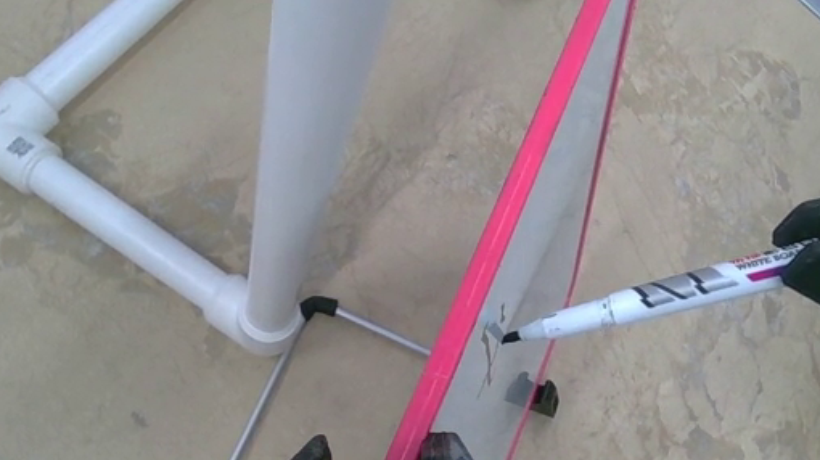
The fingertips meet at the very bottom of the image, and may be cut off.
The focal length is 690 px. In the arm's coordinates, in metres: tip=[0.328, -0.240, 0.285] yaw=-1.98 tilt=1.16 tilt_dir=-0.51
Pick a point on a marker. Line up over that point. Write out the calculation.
Marker: at (727, 280)
Where the gripper would land: (386, 444)
Error right in the picture ≈ 0.089 m
Error up in the picture ≈ 0.045 m
Picture right, in the arm's axes = (cos(yaw), sin(yaw)) = (cos(-1.98), sin(-1.98)) = (-0.398, -0.917)
Picture up, in the arm's axes = (-sin(yaw), cos(yaw)) = (0.917, -0.398)
Move = error right × picture right + error up × picture up = 0.089 × (-0.398, -0.917) + 0.045 × (0.917, -0.398) = (0.006, -0.100) m
Goal = tip + move = (0.328, -0.240) + (0.006, -0.100) = (0.334, -0.340) m
Distance to move = √(0.006² + (-0.100)²) = 0.100 m
Lined up to begin with (within 0.02 m)? 0.100 ≥ 0.02, so no
